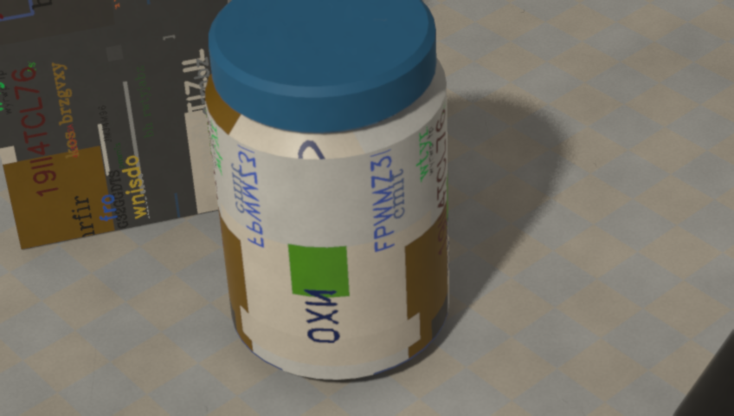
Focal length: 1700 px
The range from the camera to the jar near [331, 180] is 453mm.
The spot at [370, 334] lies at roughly 490mm from the camera.
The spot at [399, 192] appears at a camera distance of 464mm.
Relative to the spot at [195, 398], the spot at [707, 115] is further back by 99mm.
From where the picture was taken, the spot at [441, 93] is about 468mm away.
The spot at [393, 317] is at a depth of 490mm.
